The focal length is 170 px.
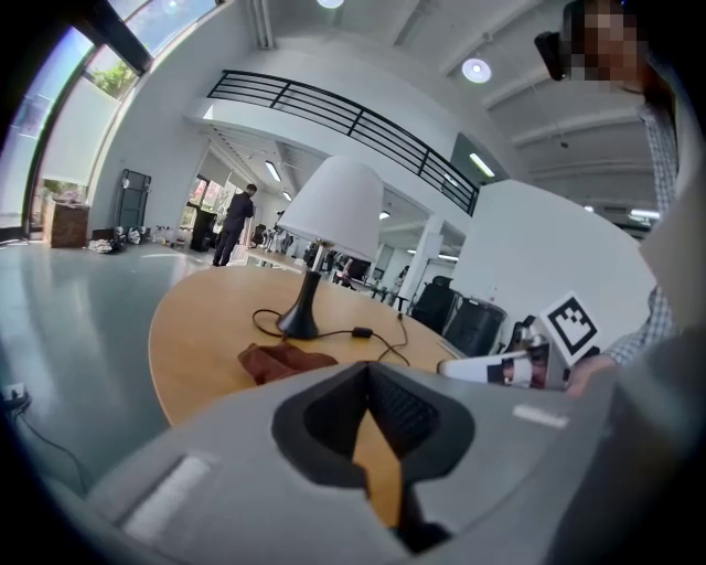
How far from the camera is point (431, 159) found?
8.929 ft

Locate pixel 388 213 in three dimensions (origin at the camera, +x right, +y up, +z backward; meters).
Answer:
(0.735, 1.738, -4.122)

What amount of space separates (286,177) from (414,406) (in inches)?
198.58

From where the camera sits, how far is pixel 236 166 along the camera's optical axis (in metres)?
3.51

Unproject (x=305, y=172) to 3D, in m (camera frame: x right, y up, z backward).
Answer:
(-1.373, 2.657, -3.570)

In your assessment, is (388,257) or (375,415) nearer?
(375,415)

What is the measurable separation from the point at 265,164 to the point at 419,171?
146.76 inches

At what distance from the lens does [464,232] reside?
3072 millimetres

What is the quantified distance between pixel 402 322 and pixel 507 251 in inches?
102.18

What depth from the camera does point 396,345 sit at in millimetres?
459

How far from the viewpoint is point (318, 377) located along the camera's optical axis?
80 mm

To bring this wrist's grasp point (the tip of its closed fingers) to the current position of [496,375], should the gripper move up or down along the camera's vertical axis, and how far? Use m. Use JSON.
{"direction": "down", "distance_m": 0.044}

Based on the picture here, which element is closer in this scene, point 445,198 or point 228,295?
point 228,295

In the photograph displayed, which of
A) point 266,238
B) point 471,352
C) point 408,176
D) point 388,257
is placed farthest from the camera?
point 388,257

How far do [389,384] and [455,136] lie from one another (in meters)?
4.77

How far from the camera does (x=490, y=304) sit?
1.80 metres

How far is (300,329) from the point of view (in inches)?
12.73

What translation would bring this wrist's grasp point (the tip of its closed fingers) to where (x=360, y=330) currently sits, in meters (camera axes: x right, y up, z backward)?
(-0.009, -0.079, -0.314)

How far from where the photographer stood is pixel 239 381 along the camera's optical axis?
0.538 ft

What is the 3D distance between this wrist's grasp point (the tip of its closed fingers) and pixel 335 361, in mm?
177

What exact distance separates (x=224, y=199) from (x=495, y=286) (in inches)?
264.76

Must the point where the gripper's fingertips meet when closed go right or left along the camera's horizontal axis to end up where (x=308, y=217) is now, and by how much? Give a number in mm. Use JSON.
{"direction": "left", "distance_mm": 89}

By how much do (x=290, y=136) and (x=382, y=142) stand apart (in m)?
1.58

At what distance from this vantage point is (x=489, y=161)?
9.549ft

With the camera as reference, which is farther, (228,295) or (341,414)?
(228,295)

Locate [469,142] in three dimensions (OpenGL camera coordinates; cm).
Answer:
(254.1, 321.6, -279.3)

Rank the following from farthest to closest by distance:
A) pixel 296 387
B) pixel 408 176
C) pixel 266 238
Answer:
pixel 266 238 → pixel 408 176 → pixel 296 387
